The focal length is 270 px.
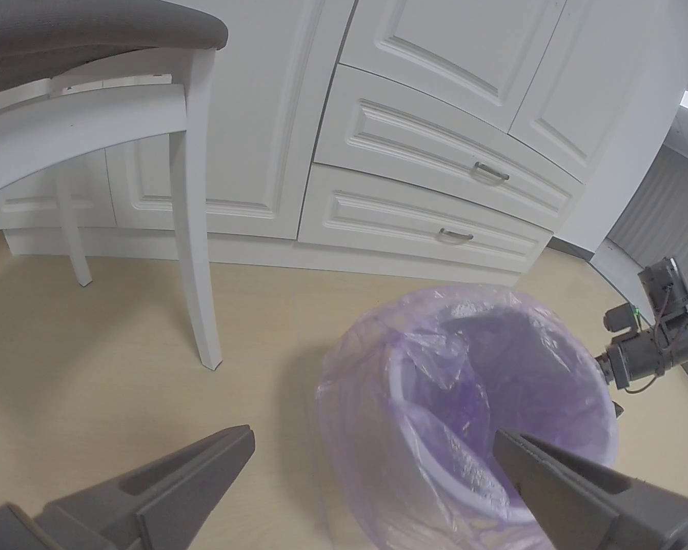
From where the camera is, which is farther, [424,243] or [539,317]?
[424,243]

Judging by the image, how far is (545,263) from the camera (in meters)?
1.279

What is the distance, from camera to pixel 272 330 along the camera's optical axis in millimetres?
494

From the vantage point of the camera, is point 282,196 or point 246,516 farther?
point 282,196

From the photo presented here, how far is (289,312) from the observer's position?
1.772ft

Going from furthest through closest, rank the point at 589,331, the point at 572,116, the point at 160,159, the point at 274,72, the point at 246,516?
the point at 589,331 → the point at 572,116 → the point at 160,159 → the point at 274,72 → the point at 246,516

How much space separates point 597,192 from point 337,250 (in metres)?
1.958

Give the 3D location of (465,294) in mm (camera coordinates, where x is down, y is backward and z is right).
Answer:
(20, -261, 128)

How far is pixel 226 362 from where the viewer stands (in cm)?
41.6

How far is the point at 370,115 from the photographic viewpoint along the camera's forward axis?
1.490 feet

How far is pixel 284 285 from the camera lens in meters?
0.604

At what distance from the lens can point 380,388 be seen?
197mm

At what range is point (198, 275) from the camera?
29.0cm

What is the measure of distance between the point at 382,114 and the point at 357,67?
0.315 feet

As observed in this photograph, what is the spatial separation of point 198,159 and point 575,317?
1319 mm

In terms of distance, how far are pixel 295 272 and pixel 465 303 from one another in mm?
466

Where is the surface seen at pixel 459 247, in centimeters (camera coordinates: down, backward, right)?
(-8.2, -70.0, 31.9)

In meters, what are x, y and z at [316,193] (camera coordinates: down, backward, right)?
(-0.168, -0.540, -0.057)

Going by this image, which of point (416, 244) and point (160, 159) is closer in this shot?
point (160, 159)

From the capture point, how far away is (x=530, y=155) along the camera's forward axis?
53.9 centimetres

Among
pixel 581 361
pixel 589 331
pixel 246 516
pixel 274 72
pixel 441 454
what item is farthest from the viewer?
pixel 589 331

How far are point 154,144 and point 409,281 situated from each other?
67.8 cm

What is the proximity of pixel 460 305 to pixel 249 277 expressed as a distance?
481 millimetres
